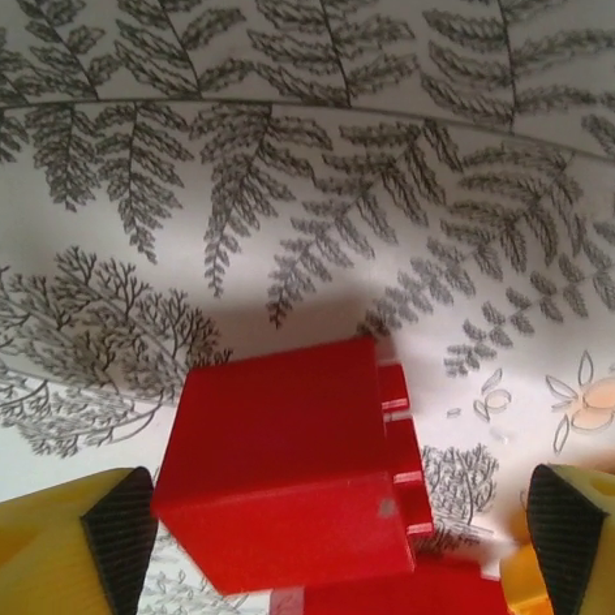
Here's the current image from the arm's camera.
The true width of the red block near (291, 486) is 0.04 meters.
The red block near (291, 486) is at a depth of 0.08 meters.
